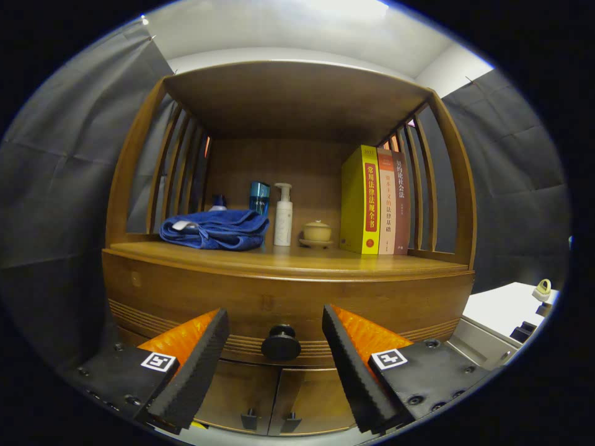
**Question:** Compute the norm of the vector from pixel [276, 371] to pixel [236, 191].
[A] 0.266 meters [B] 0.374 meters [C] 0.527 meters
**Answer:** C

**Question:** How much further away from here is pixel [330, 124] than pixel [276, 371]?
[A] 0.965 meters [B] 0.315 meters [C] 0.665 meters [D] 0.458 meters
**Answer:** B

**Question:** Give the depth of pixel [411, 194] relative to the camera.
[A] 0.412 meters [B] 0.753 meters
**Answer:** A

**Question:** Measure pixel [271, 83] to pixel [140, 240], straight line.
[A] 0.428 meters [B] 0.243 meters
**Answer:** A

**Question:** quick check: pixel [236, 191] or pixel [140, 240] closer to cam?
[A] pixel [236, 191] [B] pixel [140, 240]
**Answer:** B

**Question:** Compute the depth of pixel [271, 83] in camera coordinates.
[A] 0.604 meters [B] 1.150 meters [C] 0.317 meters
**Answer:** C

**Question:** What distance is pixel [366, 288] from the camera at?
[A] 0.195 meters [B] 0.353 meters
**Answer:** A

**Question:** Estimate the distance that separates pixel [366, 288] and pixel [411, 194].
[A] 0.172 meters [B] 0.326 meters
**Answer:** B

